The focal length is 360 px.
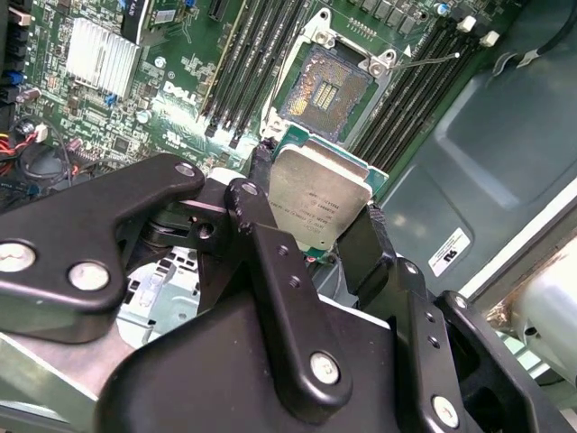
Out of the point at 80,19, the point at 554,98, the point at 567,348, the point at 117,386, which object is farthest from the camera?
the point at 567,348

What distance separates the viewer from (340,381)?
0.06 metres

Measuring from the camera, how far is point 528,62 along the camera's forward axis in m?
0.22

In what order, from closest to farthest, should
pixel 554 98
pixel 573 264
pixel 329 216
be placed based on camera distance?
pixel 329 216 → pixel 554 98 → pixel 573 264

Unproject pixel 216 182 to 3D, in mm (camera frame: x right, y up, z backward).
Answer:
(-23, 11, -118)

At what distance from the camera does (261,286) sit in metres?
0.08

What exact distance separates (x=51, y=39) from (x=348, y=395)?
311mm

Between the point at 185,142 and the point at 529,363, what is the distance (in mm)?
510

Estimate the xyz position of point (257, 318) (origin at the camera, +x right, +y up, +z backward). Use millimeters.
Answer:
(-6, -22, -74)

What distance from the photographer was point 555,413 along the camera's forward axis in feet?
0.29

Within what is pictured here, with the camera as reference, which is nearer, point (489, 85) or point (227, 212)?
point (227, 212)

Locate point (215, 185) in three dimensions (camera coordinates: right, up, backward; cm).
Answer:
(-2.3, 0.9, -11.6)

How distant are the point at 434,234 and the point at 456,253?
0.096 ft

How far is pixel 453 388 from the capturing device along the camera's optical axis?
0.245 feet

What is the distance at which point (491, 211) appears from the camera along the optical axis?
197mm

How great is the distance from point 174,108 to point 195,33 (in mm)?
59

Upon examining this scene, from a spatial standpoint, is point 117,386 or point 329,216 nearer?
point 117,386

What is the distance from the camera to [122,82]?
0.27 metres

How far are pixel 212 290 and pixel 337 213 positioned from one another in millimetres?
68

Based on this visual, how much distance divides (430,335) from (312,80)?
0.22 meters

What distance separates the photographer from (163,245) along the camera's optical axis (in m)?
0.10

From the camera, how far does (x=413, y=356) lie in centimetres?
7.9

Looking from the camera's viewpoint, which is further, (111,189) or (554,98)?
(554,98)
